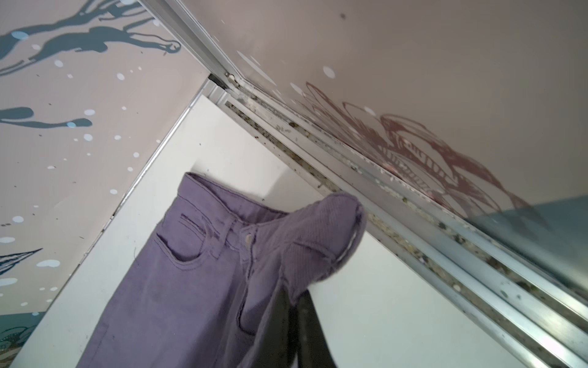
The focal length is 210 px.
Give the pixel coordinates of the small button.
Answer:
[248,238]

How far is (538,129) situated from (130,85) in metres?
0.44

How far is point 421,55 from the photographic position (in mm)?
77

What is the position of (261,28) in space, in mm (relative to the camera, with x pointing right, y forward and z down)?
(-23, 152, -105)

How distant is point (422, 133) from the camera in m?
0.12

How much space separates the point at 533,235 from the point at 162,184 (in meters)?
0.43

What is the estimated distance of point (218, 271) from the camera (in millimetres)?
254

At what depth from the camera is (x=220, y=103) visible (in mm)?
361

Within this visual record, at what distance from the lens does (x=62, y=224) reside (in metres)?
0.36

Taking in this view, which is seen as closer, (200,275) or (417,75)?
(417,75)

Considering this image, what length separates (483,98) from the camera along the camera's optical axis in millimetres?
75

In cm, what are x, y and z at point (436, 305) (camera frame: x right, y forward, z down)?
(12.0, 17.2, 9.7)

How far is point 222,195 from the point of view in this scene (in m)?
0.28

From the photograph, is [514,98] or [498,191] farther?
[498,191]

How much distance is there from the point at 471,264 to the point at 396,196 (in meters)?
0.09

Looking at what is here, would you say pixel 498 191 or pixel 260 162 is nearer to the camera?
pixel 498 191

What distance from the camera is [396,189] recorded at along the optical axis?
25.1 cm

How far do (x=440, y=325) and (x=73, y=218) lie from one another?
0.55 metres
